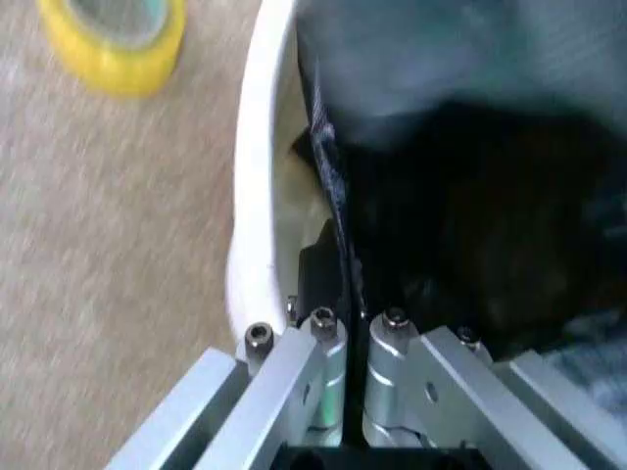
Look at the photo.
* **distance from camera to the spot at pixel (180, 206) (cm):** 34
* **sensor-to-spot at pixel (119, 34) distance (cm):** 30
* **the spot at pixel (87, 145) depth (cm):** 30
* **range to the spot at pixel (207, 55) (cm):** 39
